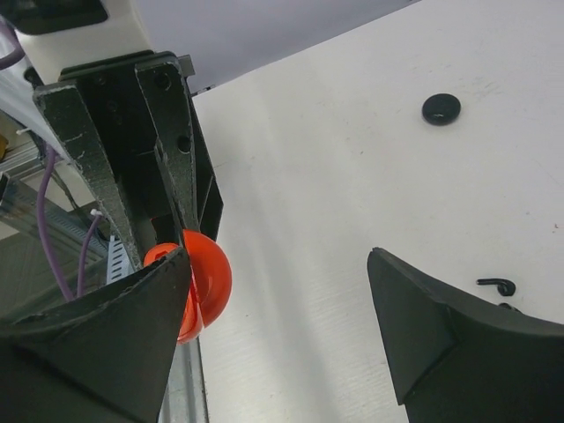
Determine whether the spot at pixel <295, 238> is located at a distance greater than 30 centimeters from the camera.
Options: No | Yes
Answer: Yes
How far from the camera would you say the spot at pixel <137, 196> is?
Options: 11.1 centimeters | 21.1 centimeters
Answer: 21.1 centimeters
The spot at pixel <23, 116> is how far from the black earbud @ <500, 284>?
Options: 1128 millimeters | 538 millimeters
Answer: 538 millimeters
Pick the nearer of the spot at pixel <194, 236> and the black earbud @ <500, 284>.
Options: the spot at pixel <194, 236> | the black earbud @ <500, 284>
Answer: the spot at pixel <194, 236>
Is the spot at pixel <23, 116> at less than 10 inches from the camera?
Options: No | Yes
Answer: No
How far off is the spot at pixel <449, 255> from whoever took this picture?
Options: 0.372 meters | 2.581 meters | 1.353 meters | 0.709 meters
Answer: 0.372 meters
